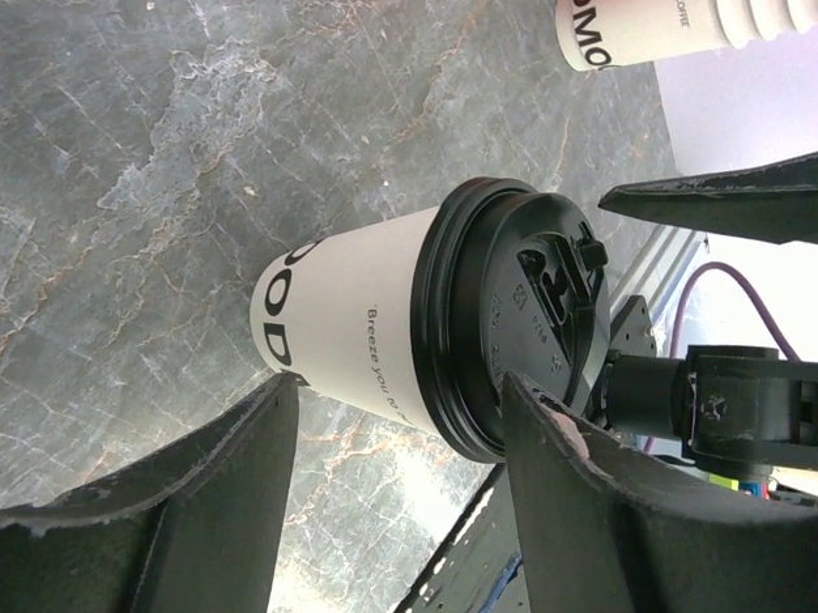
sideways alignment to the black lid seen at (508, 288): Right 3.2 cm.
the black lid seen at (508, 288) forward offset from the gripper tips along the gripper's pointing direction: 2.8 cm.
